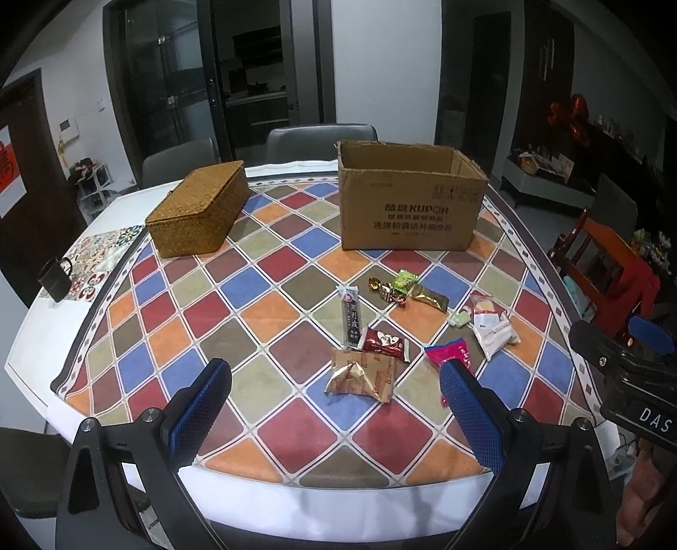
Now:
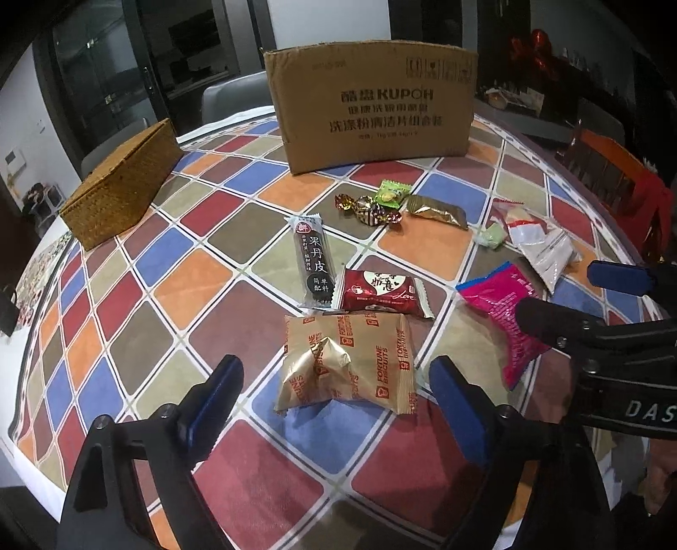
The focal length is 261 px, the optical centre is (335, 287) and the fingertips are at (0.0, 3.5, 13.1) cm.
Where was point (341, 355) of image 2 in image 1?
[360, 371]
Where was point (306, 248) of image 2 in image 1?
[348, 312]
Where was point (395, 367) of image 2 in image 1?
[384, 381]
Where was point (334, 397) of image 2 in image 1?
[351, 392]
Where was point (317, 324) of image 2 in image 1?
[350, 355]
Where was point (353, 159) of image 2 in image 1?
[385, 246]
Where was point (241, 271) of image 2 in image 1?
[306, 315]
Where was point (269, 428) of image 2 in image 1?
[314, 403]
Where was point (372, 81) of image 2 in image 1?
[407, 198]
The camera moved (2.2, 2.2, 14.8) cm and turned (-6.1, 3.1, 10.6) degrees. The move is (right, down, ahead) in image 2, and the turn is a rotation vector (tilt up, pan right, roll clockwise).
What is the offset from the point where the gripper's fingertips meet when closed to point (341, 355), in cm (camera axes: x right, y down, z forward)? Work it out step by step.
In image 1: (360, 371)
Lens distortion: too large to triangulate
Depth: about 11.9 cm
Right of the camera = (x - centre x) * depth / focal length = (341 - 335) * 11.9 / 261 = 0.3 cm
Down from the camera = (y - centre y) * depth / focal length = (355 - 287) * 11.9 / 261 = 3.1 cm
From the fingertips = (right, down, depth) - fingertips = (0.3, 3.1, 11.9) - (0.0, 3.5, 13.1) = (0.3, -0.4, -1.2) cm
Is that point where the fingertips would close? yes
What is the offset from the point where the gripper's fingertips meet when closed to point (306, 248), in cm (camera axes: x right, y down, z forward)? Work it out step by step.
In image 1: (348, 312)
Lens distortion: small
Corrected for the turn = (348, 312) rotated by (6.1, -3.1, -10.6) degrees = (336, 283)
Disparity in y = 283 - 248 = 35 px
Pixels from centre = 283 - 287 = -4 px
Depth = (focal length * move down - pixels from centre * move ahead) / disparity = (261 * 2.2 - (-4) * 14.8) / 35 = (574.2 - (-59.2)) / 35 = 633.4 / 35 = 18.1 cm
Right of the camera = (x - centre x) * depth / focal length = (306 - 335) * 18.1 / 261 = -2.0 cm
Down from the camera = (y - centre y) * depth / focal length = (248 - 287) * 18.1 / 261 = -2.7 cm
From the fingertips = (right, down, depth) - fingertips = (-2.0, -2.7, 18.1) - (0.0, 3.5, 13.1) = (-2.0, -6.2, 5.0) cm
Is that point where the fingertips would close? no
